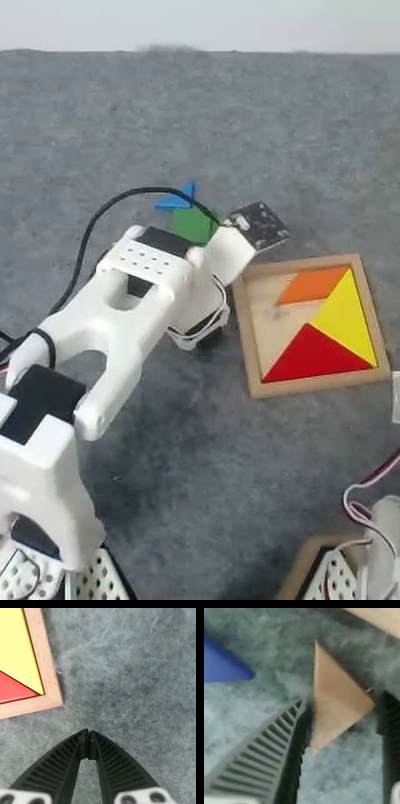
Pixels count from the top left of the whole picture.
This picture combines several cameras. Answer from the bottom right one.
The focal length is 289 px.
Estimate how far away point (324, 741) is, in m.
0.120
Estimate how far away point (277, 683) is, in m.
0.120
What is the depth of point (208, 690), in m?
0.121
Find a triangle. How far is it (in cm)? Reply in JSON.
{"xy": [335, 700], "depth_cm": 11.4}
